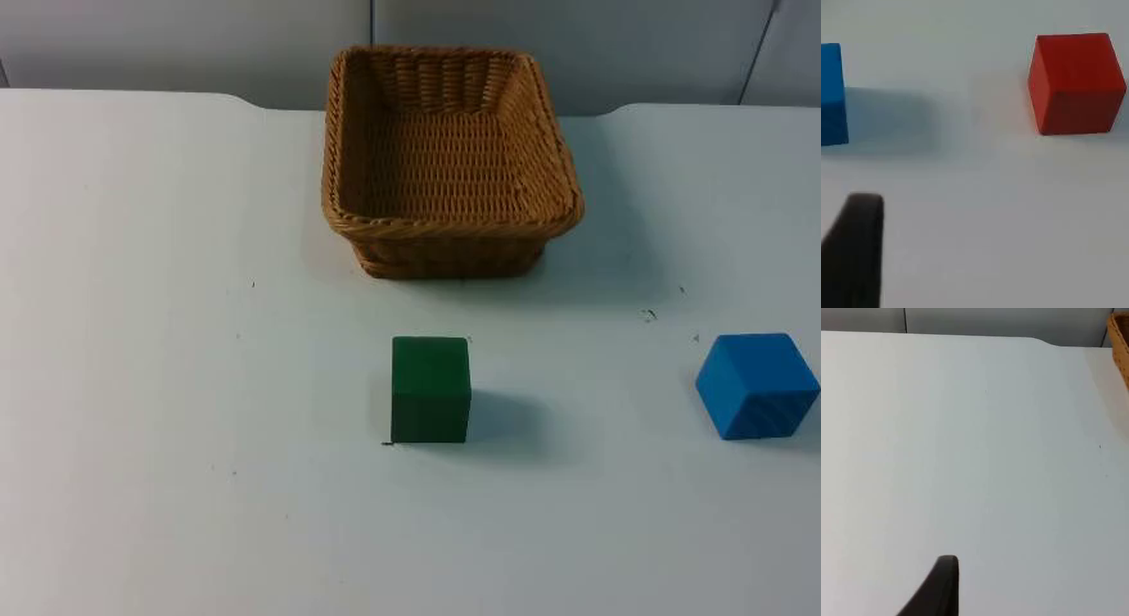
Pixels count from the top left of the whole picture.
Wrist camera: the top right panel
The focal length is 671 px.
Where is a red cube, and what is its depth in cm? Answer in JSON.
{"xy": [1076, 83], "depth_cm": 43.4}
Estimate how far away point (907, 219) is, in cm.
42.7
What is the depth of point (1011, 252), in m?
0.413
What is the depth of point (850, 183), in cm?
44.4
